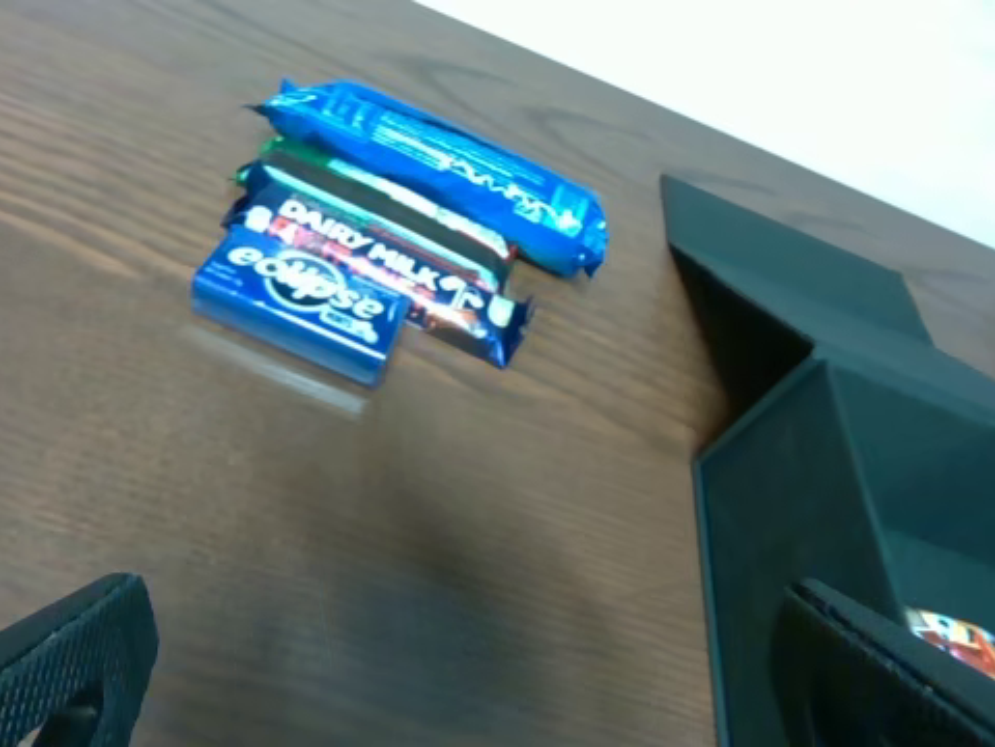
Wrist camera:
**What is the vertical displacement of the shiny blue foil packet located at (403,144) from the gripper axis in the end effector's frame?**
A correction of 1.1 inches up.

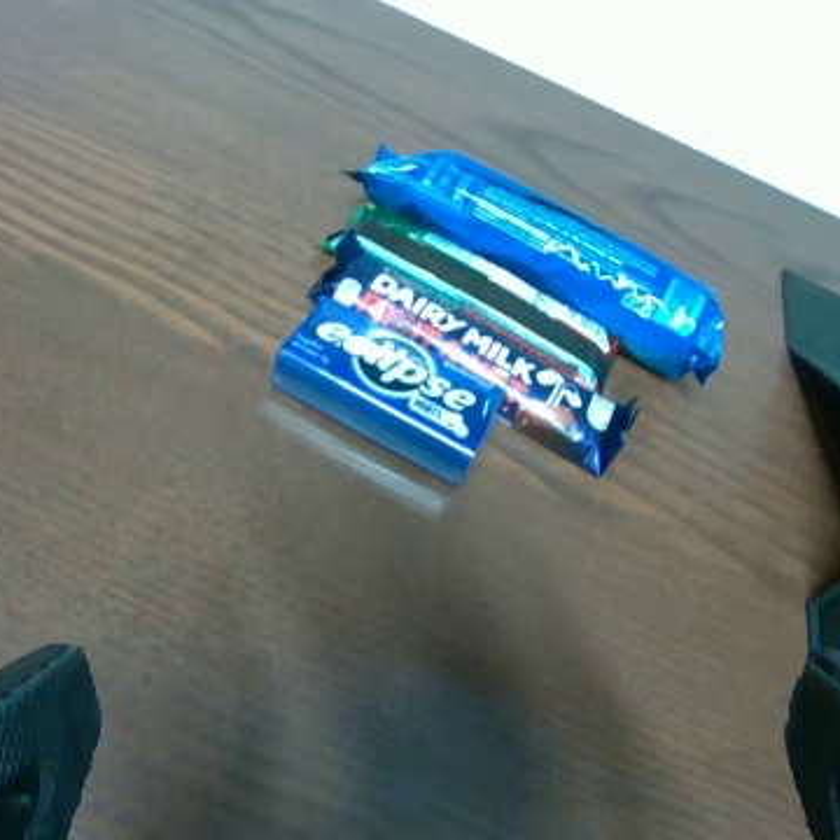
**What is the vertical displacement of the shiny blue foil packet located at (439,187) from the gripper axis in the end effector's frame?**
A correction of 0.7 inches up.

